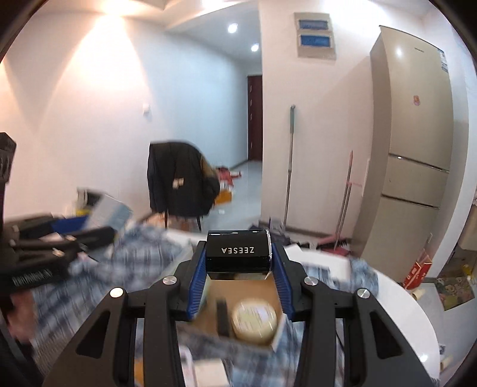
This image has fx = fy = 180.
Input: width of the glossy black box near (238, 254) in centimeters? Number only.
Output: 2.8
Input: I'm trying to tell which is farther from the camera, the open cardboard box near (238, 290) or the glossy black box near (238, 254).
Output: open cardboard box
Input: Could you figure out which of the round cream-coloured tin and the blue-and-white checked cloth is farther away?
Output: blue-and-white checked cloth
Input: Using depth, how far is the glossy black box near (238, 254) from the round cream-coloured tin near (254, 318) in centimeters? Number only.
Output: 20.5
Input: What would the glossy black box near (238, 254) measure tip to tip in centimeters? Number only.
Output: 4.0
